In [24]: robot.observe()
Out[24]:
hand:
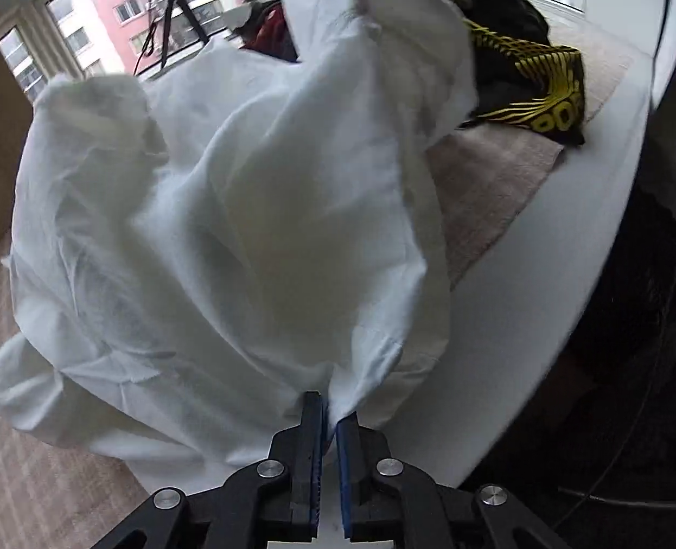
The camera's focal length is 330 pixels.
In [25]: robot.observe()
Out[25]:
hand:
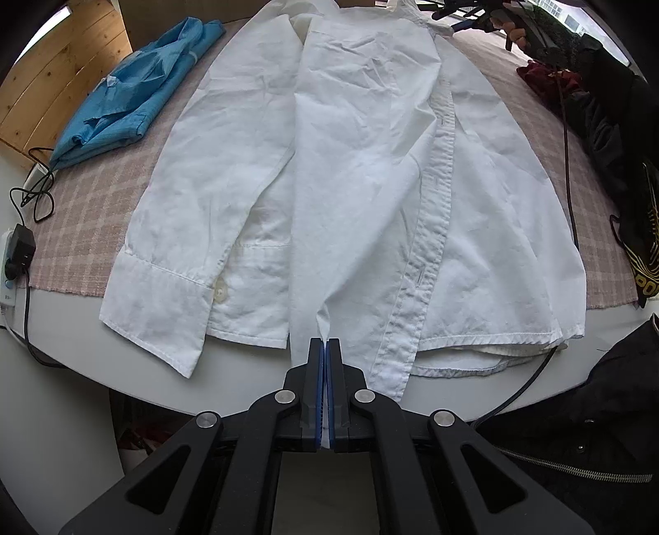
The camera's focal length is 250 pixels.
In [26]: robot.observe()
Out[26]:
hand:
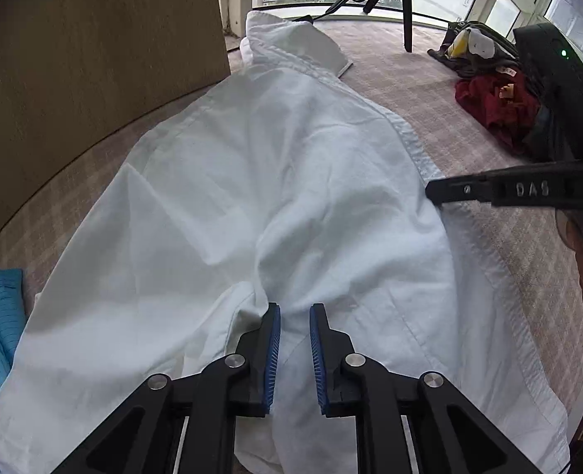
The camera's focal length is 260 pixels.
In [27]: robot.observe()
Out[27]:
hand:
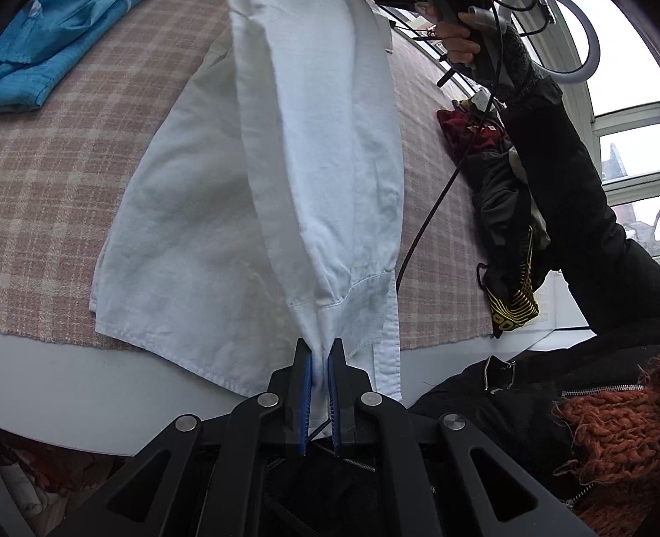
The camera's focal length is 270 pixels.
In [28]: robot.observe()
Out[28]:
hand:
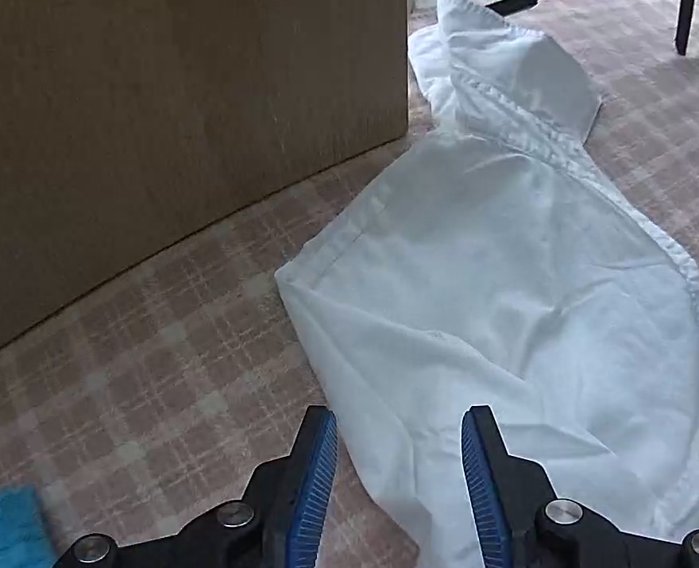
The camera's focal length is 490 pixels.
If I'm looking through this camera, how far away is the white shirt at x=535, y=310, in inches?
8.5 in or so.
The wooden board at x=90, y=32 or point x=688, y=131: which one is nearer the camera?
It's the wooden board at x=90, y=32.
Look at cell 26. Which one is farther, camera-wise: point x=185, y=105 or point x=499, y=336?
Probably point x=185, y=105.
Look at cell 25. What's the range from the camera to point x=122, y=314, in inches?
I'd say 6.1 in.
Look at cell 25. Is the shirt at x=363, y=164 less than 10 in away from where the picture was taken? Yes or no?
Yes
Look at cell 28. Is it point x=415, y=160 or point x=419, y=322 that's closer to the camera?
Closer: point x=419, y=322
